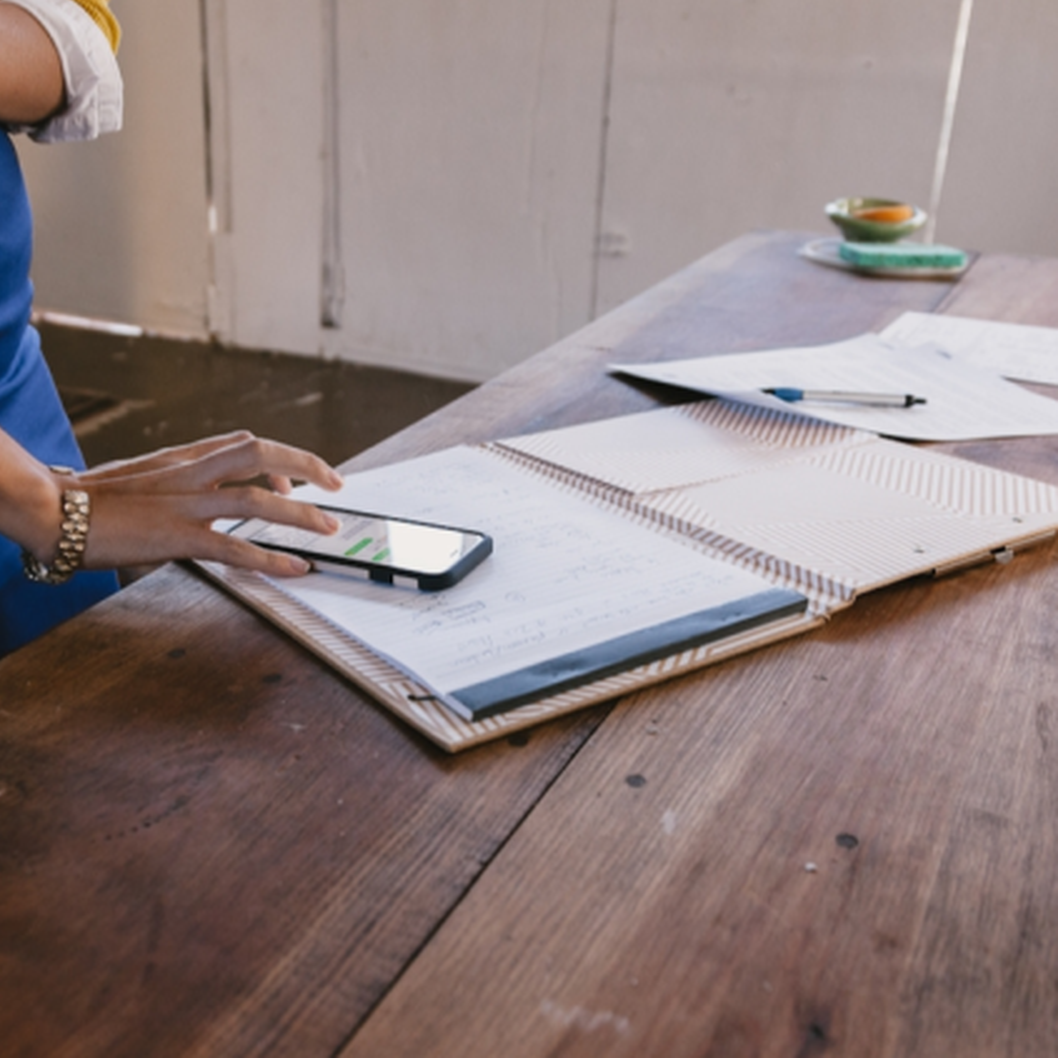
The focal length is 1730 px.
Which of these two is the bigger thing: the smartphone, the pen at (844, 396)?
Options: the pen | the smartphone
the smartphone
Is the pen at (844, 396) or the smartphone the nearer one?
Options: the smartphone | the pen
the smartphone
